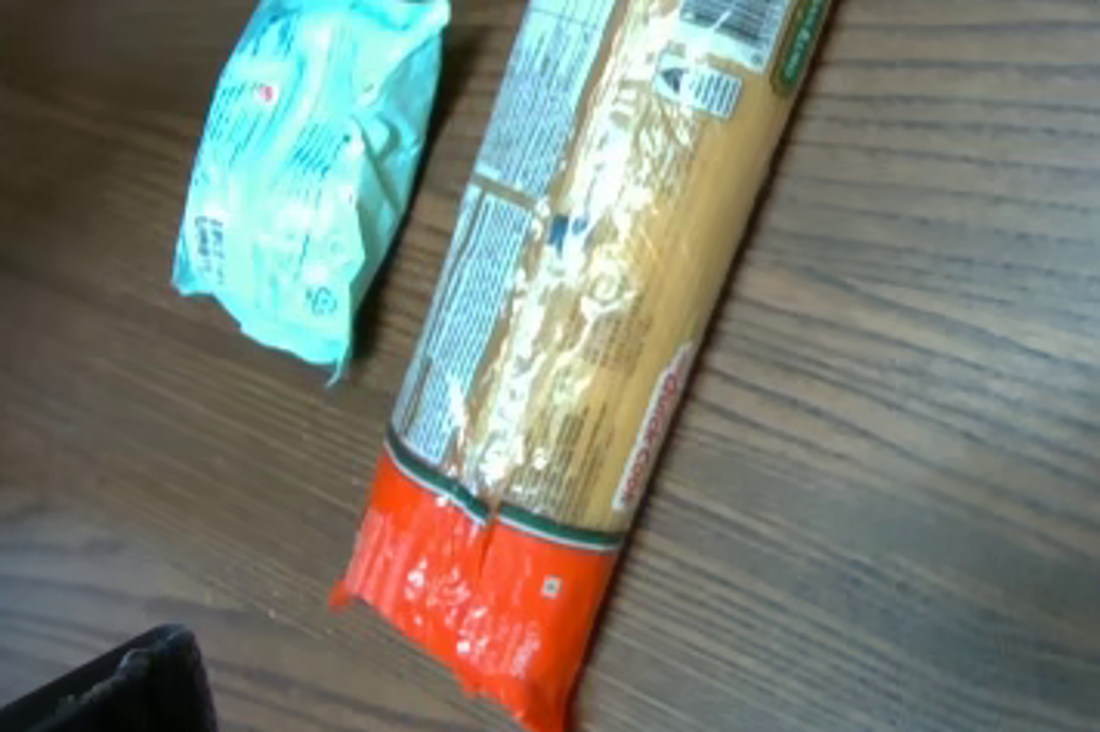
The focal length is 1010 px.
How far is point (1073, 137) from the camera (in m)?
0.251
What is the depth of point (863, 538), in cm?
26.8
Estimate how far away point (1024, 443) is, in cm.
25.2
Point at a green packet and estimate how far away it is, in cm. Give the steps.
Position in the image: (310, 149)
Edge pixels: (206, 133), (408, 193)
Size in pixels = sqrt((408 - 206)**2 + (193 - 133)**2) = 211 px
Actual size ~ 7.0 cm
Depth = focal length * actual size / size in pixels = 1010 * 7.0 / 211 = 33.5 cm
